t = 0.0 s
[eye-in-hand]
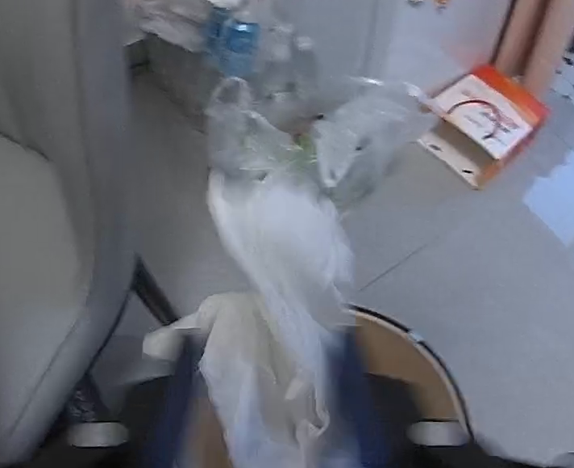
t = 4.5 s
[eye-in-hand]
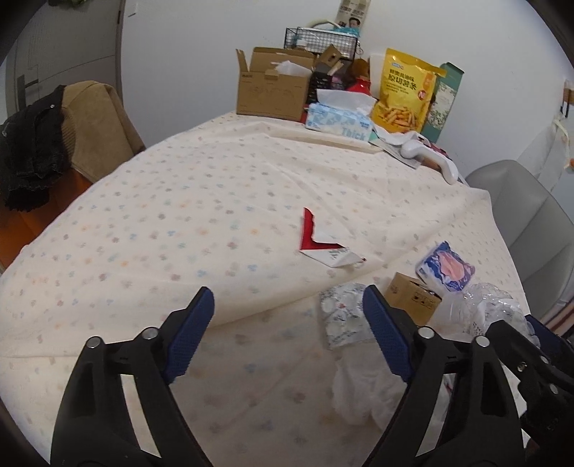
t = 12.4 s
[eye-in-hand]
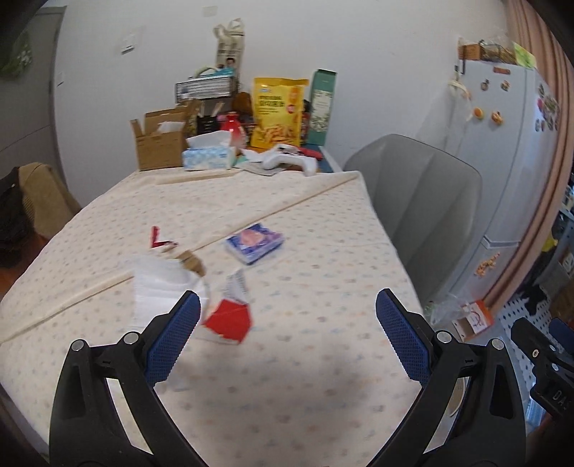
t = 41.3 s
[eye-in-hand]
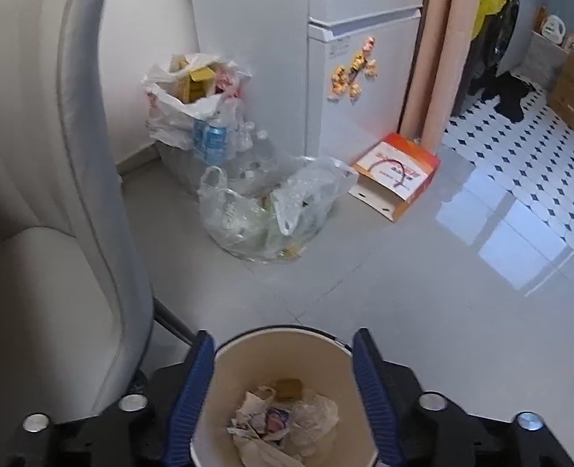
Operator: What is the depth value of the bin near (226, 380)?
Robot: 454mm.
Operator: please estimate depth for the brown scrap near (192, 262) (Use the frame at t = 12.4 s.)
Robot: I'd estimate 255mm.
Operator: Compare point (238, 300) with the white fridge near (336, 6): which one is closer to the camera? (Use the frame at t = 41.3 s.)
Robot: The white fridge near (336, 6), by the look of it.
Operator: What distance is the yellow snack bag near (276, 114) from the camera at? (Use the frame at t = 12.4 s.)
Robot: Looks like 742mm.
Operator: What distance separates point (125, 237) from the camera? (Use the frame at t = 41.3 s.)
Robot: Estimated at 323mm.
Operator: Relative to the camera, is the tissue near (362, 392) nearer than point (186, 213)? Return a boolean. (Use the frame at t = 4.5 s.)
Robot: true
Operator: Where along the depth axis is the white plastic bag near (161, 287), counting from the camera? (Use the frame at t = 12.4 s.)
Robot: Depth: 221mm.
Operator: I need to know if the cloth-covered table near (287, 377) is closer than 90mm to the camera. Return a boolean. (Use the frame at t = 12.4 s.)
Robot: false
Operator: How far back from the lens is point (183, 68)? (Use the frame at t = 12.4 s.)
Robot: Roughly 763mm.
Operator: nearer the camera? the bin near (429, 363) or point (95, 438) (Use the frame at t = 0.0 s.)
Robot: point (95, 438)
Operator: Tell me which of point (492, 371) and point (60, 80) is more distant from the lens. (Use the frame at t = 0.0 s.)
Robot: Point (492, 371) is further.
